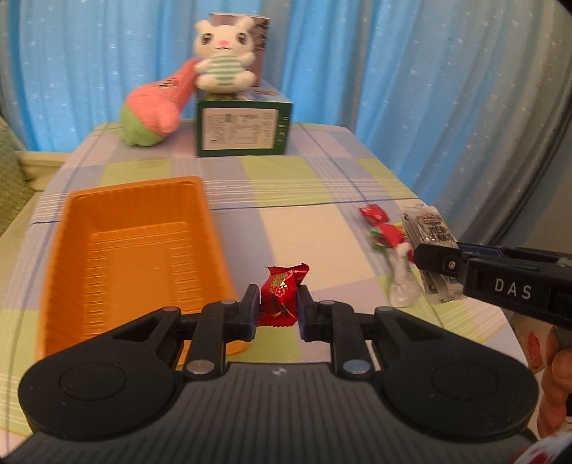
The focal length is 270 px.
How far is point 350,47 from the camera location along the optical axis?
66.7 centimetres

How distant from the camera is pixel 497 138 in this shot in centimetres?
79.6

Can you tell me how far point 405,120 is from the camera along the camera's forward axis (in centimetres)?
82.9

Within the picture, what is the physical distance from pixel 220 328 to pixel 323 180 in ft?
1.632

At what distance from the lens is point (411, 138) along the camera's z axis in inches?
33.59

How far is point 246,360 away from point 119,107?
97.3 cm

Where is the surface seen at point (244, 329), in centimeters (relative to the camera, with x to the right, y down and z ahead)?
(-1.3, 3.8, 9.3)

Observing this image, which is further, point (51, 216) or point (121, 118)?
point (121, 118)

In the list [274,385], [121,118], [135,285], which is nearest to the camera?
[274,385]

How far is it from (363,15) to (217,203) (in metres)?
0.678

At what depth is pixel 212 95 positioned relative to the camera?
1.612 feet

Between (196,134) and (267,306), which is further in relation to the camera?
(196,134)

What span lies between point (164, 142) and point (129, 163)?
4.51 inches

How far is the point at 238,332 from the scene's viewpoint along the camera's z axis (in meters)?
0.092

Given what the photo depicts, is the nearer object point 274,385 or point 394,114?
point 274,385

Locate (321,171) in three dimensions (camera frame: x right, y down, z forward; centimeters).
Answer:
(9.4, -12.1, 57.7)

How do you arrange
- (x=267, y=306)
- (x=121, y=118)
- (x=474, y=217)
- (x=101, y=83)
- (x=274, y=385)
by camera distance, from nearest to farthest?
(x=274, y=385), (x=267, y=306), (x=121, y=118), (x=101, y=83), (x=474, y=217)

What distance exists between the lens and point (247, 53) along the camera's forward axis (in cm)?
46.6

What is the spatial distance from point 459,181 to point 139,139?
121.9 cm

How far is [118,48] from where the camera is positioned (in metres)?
0.634

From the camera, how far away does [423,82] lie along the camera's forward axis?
720 mm

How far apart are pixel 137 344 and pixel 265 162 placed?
0.526m

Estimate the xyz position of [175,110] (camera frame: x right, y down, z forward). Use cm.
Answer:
(-22.3, -24.7, 50.6)
